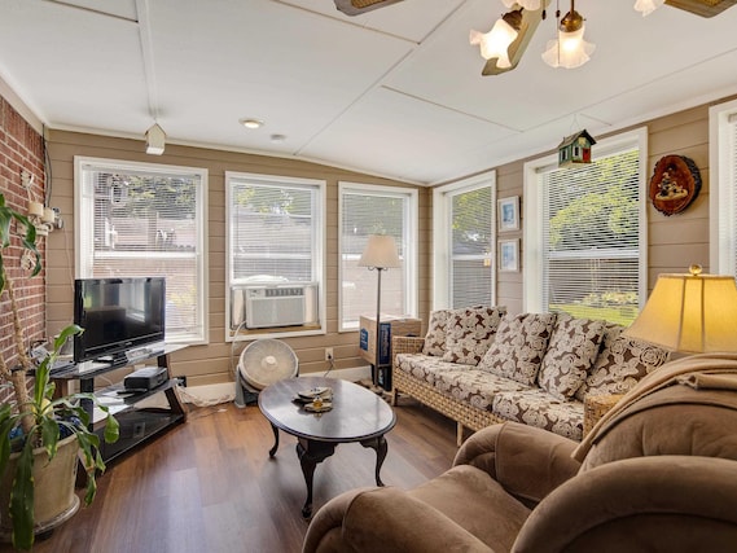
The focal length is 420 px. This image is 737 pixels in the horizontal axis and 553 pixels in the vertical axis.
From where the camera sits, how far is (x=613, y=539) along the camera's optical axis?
673mm

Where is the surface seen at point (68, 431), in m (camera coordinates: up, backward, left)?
(-0.82, -2.25, 1.58)

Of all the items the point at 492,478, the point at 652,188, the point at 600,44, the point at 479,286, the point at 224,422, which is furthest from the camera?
the point at 479,286

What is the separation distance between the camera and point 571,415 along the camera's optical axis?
88.3 inches

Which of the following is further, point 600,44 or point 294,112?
point 294,112

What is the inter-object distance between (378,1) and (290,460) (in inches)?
103

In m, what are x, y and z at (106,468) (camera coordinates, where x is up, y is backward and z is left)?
(-1.20, -2.68, 1.64)

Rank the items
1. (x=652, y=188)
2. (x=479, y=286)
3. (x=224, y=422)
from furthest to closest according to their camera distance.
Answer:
(x=479, y=286) → (x=224, y=422) → (x=652, y=188)

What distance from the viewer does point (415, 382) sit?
3488mm

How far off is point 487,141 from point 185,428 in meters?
3.36

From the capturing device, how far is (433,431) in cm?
323

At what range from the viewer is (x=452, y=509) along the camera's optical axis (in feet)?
4.57

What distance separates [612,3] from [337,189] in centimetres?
308

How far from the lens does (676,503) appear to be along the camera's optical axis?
611 mm

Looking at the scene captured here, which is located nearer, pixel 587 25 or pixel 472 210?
pixel 587 25

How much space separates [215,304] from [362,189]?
1938 mm

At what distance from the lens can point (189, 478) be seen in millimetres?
2557

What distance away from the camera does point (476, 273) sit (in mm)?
4348

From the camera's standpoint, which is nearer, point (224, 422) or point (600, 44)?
point (600, 44)

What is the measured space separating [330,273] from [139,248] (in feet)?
5.82

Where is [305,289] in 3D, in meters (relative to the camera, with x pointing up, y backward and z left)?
(-0.13, -4.36, 0.65)

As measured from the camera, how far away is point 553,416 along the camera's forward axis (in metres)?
2.26

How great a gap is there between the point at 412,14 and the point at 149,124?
2.48 meters
